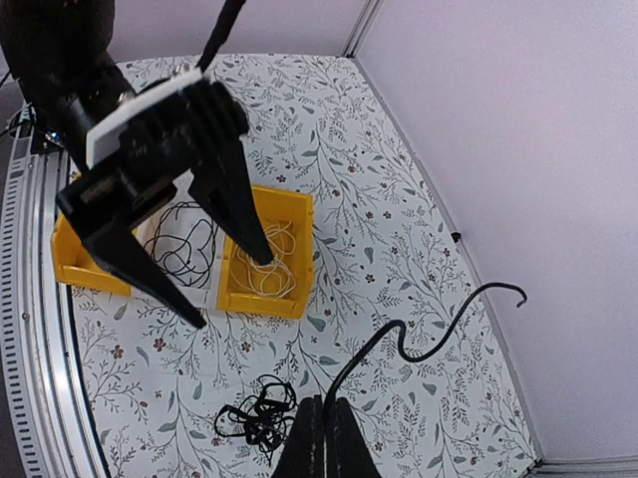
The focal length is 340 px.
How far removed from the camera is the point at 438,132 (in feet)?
2.296

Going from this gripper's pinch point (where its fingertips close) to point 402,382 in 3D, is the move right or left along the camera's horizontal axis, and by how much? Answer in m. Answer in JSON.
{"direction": "right", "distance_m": 0.130}

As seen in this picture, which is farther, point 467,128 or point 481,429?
point 467,128

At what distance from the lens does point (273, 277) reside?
1.659ft

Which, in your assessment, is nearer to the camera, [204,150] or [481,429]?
[204,150]

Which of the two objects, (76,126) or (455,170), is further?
(455,170)

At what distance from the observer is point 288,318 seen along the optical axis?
0.469 metres

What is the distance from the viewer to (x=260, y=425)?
1.345 ft

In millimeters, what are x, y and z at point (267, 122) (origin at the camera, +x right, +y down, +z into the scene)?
(-107, -230, 657)

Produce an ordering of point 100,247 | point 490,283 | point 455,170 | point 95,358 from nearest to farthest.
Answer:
point 100,247 → point 95,358 → point 490,283 → point 455,170

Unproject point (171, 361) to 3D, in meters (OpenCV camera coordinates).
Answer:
(-0.203, 0.171, 0.412)

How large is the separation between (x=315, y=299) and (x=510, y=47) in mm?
569

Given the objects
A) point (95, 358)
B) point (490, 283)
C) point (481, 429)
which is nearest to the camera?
point (95, 358)

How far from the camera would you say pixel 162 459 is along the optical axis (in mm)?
347

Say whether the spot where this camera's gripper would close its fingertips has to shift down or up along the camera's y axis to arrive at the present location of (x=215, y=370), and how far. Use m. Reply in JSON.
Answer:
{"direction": "down", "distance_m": 0.132}

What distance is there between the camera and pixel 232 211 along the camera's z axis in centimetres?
19.6

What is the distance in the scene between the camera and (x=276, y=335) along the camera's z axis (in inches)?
18.83

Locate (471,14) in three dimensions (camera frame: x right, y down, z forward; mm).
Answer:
(303, -447, 536)

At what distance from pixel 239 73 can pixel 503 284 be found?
731mm

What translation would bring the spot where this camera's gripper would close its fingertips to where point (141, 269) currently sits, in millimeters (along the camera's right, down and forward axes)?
(-89, -36, 57)

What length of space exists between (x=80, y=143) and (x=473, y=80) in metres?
0.669

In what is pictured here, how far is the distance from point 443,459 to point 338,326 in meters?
0.299

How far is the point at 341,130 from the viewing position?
2.337ft

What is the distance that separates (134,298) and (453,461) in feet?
1.885

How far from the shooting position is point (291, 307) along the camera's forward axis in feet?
1.516

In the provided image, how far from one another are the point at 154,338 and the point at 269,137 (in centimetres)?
42.1

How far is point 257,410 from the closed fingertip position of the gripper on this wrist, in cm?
38.5
